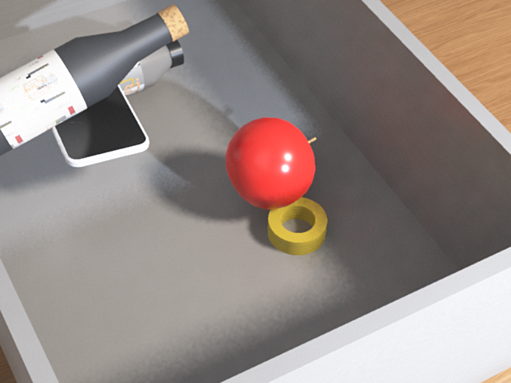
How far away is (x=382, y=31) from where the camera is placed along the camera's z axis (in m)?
0.85

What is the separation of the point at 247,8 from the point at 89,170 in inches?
11.01

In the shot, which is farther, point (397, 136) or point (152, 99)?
point (152, 99)

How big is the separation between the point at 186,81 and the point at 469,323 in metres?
0.45

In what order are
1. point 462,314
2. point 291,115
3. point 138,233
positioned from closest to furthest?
point 462,314, point 138,233, point 291,115

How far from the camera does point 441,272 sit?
34.44 inches

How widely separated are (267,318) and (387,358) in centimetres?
18.2

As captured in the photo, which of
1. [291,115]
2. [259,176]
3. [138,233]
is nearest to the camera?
[259,176]

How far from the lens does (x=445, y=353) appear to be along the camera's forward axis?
0.72 m

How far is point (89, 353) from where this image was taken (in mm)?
812

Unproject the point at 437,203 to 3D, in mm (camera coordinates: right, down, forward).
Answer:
(161, 10, 869)

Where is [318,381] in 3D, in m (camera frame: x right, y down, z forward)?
(0.042, 0.125, 0.645)

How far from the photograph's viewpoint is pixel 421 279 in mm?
869

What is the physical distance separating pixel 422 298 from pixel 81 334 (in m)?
0.31

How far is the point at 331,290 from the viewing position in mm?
859

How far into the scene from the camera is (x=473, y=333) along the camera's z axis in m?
0.72

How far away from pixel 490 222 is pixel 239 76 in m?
0.35

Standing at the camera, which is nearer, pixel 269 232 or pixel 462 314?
pixel 462 314

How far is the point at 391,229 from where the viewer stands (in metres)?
0.91

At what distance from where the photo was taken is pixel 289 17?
100.4cm

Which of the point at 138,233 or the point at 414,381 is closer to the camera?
the point at 414,381

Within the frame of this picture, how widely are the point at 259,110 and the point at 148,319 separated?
273 mm

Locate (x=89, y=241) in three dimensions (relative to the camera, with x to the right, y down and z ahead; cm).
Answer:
(-15.0, 4.5, 88.9)
